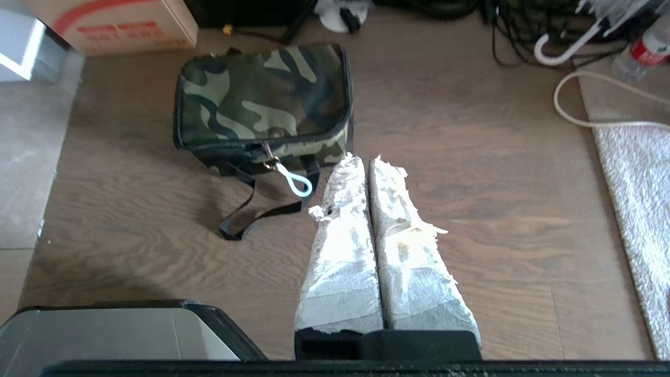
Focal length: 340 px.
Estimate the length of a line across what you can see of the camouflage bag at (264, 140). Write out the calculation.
Actual size ≈ 31.5 cm
Endpoints: (257, 53), (271, 216)
Apparent size = √((271 - 257)² + (216 - 53)²) = 164 px
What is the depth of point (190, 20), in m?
0.815
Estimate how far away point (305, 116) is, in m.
0.580
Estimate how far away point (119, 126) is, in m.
0.805
